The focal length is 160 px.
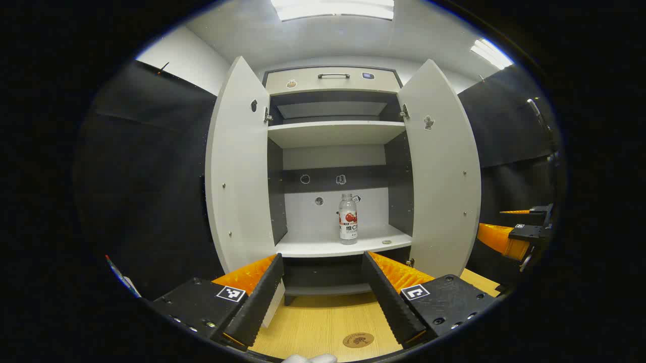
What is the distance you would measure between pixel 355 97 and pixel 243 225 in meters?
0.596

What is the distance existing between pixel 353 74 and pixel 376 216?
0.762 metres

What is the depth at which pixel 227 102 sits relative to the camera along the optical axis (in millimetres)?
236

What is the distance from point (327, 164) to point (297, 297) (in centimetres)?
73.9

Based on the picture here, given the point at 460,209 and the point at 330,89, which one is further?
the point at 330,89

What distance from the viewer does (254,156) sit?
0.399 meters

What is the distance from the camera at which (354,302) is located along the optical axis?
0.491 m

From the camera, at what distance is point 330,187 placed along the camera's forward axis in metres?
0.803

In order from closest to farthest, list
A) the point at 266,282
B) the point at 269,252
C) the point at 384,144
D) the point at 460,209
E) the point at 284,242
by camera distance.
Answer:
the point at 266,282 < the point at 460,209 < the point at 269,252 < the point at 284,242 < the point at 384,144

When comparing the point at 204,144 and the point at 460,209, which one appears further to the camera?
the point at 204,144

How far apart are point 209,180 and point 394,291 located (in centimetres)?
28.3

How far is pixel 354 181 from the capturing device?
80.7cm

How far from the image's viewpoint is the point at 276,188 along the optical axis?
0.624 metres

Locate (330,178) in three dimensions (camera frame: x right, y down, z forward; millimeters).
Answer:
(21, -36, 801)

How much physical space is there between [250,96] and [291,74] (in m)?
0.288

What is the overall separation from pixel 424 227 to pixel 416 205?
95mm

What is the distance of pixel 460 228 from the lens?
25.6 cm

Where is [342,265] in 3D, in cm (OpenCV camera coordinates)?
(7.9, 44.3, 69.9)

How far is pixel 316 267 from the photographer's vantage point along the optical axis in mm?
685

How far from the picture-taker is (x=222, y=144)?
0.244m

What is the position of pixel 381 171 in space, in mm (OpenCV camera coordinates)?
(283, -79, 811)

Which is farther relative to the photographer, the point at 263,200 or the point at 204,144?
the point at 204,144

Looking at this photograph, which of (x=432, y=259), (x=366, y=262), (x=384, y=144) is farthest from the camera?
(x=384, y=144)
